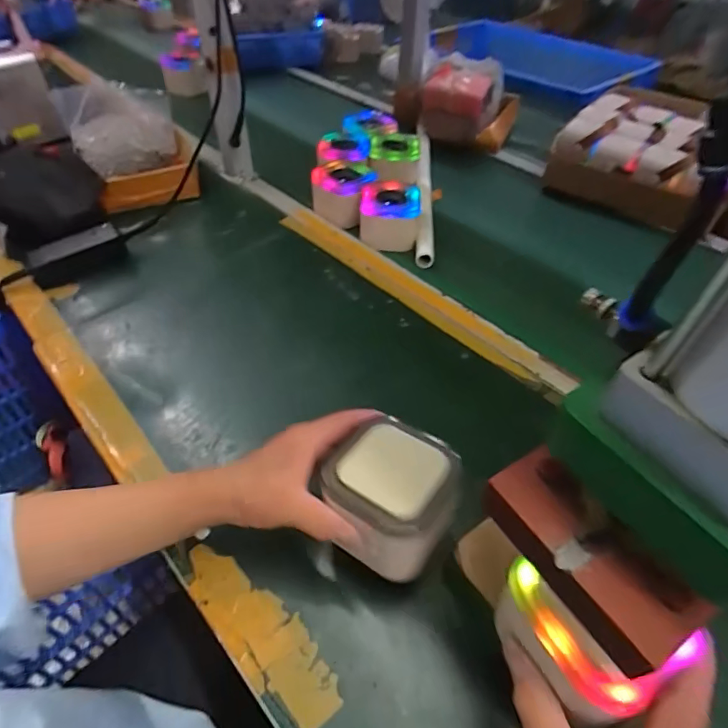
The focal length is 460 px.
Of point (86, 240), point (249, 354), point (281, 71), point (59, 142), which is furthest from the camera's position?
point (281, 71)

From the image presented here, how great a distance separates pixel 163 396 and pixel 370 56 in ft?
4.254

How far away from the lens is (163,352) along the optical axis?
54.6 cm

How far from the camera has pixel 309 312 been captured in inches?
23.78

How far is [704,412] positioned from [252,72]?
1.365 meters

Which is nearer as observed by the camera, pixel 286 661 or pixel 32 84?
pixel 286 661

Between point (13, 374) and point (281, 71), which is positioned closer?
point (13, 374)

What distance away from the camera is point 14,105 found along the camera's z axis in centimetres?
82.3

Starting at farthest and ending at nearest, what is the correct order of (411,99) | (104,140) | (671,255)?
1. (411,99)
2. (104,140)
3. (671,255)

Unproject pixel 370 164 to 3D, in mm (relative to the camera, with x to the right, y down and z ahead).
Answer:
(10, -336, 781)

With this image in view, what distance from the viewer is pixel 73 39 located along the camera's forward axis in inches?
55.64

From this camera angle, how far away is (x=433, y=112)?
90.0 cm

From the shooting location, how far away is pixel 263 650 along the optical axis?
34.8 cm

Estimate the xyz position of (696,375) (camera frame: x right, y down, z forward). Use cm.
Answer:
(12.4, 0.4, 17.3)

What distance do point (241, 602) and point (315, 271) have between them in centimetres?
42.4

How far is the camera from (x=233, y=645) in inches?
13.81

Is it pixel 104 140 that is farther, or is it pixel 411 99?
pixel 411 99

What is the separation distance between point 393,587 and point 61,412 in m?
0.802

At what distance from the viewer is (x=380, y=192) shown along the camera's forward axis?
714 millimetres

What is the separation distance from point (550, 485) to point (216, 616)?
28.1 centimetres

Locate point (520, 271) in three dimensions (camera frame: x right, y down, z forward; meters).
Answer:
(0.221, -0.130, 0.655)

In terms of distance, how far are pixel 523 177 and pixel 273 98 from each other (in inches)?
25.15

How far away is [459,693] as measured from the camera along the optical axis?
13.08 inches
